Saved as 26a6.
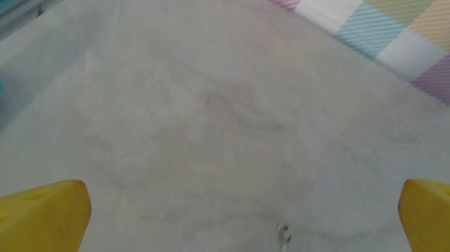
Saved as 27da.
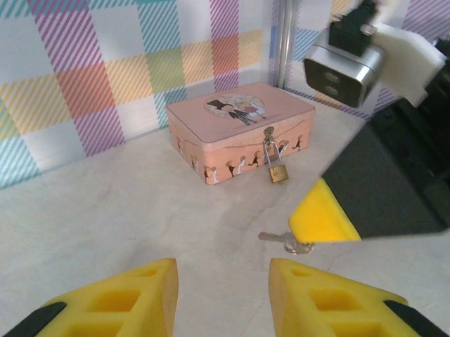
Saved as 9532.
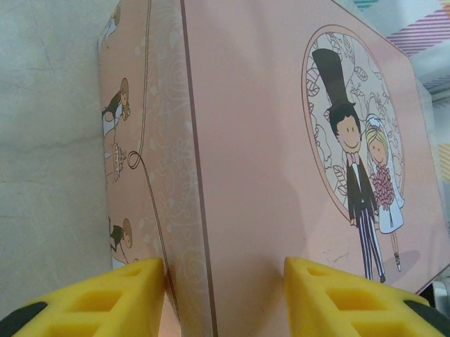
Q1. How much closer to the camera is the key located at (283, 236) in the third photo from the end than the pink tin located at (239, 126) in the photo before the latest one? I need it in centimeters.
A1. 15.3 cm

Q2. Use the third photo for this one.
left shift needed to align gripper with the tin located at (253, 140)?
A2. no

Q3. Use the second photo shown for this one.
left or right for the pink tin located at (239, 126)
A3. right

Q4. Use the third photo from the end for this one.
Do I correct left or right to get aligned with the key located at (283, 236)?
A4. right

